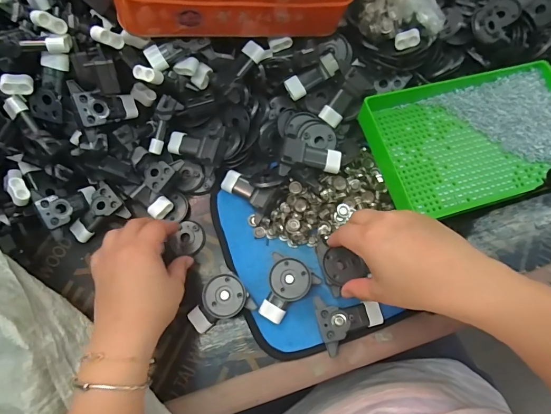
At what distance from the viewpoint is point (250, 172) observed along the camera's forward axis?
414 mm

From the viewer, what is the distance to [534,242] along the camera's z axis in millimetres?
393

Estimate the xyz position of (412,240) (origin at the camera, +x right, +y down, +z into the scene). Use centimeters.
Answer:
(10.6, 2.6, 27.1)

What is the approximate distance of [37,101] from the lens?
1.129 ft

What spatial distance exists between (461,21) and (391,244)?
0.311 meters

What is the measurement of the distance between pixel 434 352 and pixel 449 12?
1.439ft

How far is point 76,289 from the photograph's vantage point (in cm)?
38.8

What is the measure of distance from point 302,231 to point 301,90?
6.23 inches

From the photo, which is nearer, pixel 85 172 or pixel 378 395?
pixel 378 395

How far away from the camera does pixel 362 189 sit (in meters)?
0.399

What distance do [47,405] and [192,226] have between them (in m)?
0.208

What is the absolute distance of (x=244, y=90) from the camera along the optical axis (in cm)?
39.8

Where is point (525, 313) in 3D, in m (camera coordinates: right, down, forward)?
(0.178, 0.076, 0.250)

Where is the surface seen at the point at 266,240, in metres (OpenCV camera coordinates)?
(-0.010, 0.037, 0.396)

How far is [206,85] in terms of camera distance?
394mm

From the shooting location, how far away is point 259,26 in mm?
358

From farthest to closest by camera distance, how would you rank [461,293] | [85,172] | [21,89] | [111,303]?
[85,172], [21,89], [111,303], [461,293]

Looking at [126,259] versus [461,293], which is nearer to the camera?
[461,293]

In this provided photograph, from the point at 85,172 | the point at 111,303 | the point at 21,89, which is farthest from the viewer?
the point at 85,172

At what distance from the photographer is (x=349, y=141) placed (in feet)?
1.364

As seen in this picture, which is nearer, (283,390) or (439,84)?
(283,390)

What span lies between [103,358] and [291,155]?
0.813ft

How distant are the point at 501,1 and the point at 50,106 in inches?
21.01
